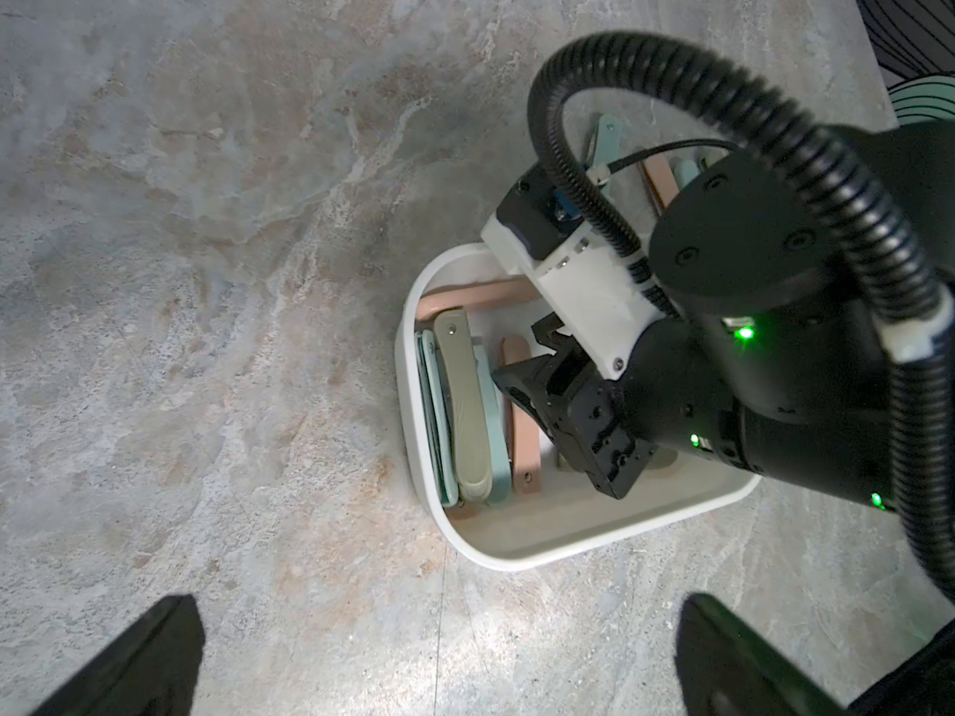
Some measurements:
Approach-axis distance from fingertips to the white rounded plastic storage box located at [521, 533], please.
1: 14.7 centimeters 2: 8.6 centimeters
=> 1
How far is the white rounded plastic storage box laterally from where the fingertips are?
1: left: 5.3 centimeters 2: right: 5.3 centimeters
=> 2
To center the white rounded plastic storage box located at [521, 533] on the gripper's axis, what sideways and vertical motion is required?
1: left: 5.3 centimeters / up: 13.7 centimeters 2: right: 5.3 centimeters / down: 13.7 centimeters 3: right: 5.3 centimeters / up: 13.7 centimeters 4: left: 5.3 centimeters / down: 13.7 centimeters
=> 2
